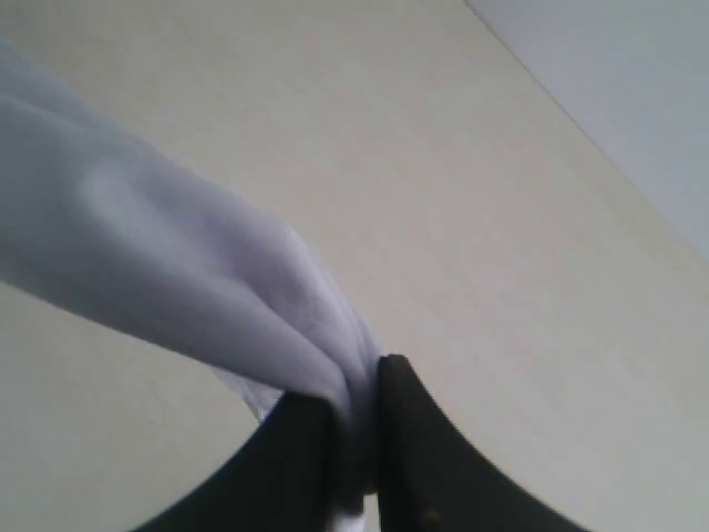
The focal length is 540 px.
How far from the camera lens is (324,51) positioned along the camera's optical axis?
0.554 meters

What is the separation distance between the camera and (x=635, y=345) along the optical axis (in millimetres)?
539

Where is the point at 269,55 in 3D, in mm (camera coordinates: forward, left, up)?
(539, 82, 185)

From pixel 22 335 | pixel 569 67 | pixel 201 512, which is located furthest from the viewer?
pixel 569 67

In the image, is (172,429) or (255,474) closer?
(255,474)

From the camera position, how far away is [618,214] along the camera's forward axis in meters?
0.580

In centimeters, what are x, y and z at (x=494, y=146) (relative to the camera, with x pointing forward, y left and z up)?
(56.9, -14.7, 10.1)

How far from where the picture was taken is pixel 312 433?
0.275ft

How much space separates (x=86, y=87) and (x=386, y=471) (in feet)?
1.618

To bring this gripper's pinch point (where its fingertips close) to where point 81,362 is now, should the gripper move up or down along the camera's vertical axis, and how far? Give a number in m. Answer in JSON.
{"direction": "down", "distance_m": 0.059}

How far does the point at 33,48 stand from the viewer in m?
0.488

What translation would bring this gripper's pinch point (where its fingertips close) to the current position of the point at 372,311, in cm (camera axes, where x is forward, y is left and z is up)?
(36.7, -1.8, -2.9)

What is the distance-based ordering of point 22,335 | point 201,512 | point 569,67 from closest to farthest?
point 201,512
point 22,335
point 569,67

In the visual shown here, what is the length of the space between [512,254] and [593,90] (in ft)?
0.633

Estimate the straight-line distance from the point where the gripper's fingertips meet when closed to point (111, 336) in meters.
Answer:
0.367

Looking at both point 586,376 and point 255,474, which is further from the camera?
point 586,376

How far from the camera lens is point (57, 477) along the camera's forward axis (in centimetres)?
39.7

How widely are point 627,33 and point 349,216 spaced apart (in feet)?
0.996

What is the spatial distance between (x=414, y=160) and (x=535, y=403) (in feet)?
0.835

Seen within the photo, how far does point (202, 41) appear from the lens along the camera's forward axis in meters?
0.527

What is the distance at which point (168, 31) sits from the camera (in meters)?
0.521

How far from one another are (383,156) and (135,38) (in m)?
0.256

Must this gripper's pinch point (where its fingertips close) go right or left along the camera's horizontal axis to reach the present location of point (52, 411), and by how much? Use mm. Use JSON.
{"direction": "left", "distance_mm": 222}

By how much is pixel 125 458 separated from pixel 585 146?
0.532 m

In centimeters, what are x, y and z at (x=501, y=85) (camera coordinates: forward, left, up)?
(59.5, -16.0, 17.2)

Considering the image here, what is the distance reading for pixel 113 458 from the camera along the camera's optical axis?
0.408m

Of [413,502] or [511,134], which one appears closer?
[413,502]
